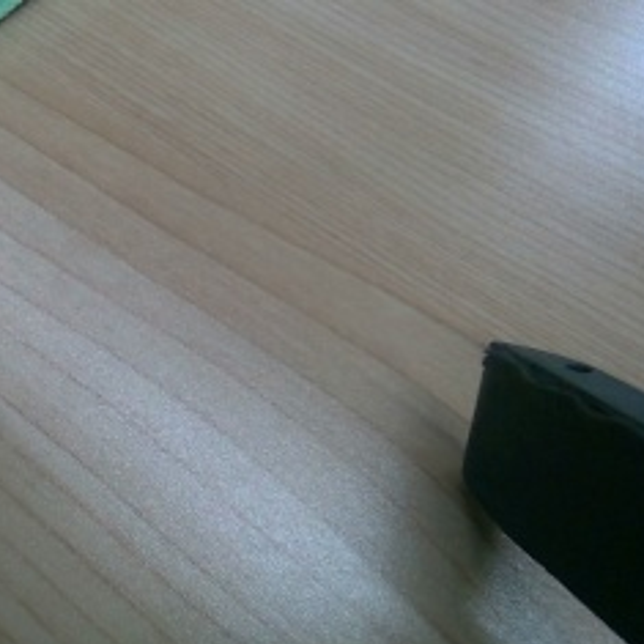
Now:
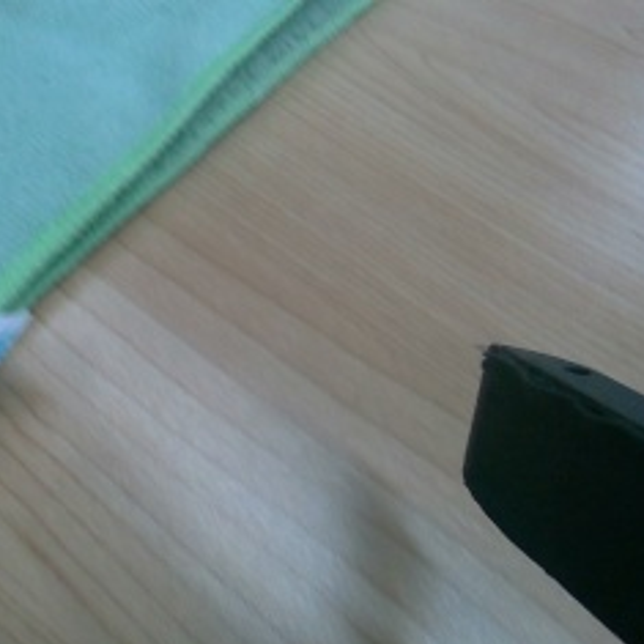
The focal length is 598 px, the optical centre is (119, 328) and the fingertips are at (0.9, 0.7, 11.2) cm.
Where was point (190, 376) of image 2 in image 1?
[3, 212]
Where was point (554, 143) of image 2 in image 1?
out of view
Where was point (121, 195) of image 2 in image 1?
out of view
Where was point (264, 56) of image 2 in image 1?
out of view
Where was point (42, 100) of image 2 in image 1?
out of view
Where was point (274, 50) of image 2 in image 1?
out of view
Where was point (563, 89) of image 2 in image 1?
out of view
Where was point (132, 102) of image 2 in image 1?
out of view
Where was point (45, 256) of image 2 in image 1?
out of view
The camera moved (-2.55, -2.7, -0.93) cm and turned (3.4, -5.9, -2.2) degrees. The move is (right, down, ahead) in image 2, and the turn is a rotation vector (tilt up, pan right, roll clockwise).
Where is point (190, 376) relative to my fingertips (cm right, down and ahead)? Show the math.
Match in image 1: (3, 212)
Lens distortion: small
Without the rotation = (3, 212) rotated by (-3.4, 5.9, 2.2) degrees = (70, 247)
Parallax in y = 247 - 376 = -129 px
Pixels from centre = 247 - 328 = -81 px
Depth = (focal length * move down - pixels from centre * move ahead) / parallax = (598 * (-2.7) - (-81) * (-0.93)) / (-129) = (-1614.6 - 75.33) / (-129) = -1689.93 / (-129) = 13.1 cm
Right of the camera = (x - centre x) * depth / focal length = (190 - 119) * 13.1 / 598 = 1.6 cm
Down from the camera = (y - centre y) * depth / focal length = (376 - 328) * 13.1 / 598 = 1.1 cm
Offset = (right, down, depth) - fingertips = (1.6, 1.1, 13.1) - (0.9, 0.7, 11.2) = (0.7, 0.4, 1.9) cm
Between the fingers? no
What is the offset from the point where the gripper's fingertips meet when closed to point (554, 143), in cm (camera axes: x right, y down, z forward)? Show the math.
Match in image 1: out of view, so can't triangulate
Depth by eye ≈ 16.0 cm
Right of the camera ≈ 11.8 cm
Down from the camera ≈ -5.0 cm
Offset = (right, down, depth) - fingertips = (11.8, -5.0, 16.0) - (0.9, 0.7, 11.2) = (10.9, -5.7, 4.8) cm
Between the fingers? no
